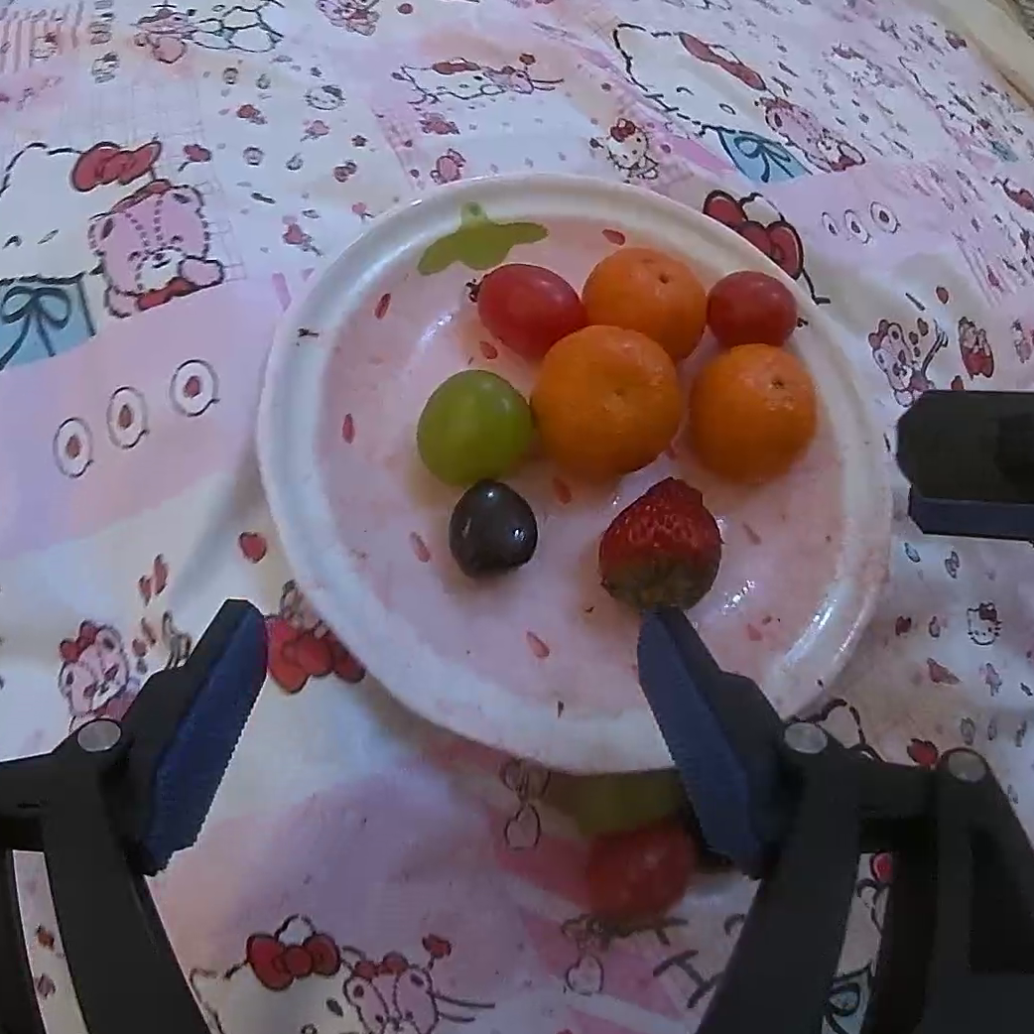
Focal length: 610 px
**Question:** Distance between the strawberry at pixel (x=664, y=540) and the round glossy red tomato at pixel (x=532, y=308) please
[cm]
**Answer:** 8.3

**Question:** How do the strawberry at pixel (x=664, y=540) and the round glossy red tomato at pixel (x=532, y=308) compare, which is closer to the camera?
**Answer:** strawberry

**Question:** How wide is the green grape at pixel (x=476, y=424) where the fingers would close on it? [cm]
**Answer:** 3.3

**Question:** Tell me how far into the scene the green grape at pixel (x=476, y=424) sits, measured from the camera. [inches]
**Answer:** 6.5

